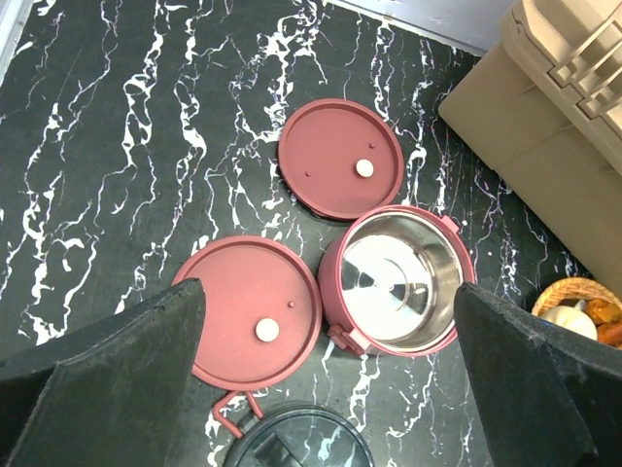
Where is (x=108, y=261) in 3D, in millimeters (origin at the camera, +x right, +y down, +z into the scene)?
(-183, 25, 390)

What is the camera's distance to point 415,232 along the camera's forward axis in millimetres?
439

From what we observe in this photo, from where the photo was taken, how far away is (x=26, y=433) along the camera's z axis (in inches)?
2.60

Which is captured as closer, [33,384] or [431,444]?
[33,384]

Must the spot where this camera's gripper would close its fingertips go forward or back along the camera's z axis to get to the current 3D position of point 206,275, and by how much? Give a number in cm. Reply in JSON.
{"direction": "forward", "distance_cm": 25.7}

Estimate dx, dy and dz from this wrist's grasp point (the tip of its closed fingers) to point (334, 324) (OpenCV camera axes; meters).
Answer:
(0.017, 0.066, 0.245)

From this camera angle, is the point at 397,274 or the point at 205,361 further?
the point at 397,274

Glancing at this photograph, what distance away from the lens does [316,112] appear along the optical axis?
48.2cm

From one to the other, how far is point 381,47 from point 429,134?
130mm

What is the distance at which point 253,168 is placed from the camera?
17.71 inches

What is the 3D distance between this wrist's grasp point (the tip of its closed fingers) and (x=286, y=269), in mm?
280

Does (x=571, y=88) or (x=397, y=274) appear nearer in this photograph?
(x=571, y=88)

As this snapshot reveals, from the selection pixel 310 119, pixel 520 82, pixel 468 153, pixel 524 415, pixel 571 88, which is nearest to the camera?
pixel 524 415

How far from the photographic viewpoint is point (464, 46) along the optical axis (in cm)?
57.7

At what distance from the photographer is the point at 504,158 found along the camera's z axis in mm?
493

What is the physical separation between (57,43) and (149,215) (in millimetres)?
198

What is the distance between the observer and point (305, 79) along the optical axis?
495 mm

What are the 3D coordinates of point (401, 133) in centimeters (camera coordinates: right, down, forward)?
(11.2, -12.2, 51.2)

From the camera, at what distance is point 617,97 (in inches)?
13.46

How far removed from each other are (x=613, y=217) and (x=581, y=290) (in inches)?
4.17

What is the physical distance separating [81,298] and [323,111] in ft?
1.021

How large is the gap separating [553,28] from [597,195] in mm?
190

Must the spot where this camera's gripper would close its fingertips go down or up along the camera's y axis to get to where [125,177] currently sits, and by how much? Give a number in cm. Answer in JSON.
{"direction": "up", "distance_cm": 7.3}

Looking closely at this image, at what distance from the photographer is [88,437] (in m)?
0.082

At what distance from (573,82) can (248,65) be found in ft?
1.084

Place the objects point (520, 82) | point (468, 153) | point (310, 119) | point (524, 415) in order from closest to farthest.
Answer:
1. point (524, 415)
2. point (520, 82)
3. point (310, 119)
4. point (468, 153)

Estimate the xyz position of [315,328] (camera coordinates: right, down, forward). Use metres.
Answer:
(0.005, 0.092, 0.410)
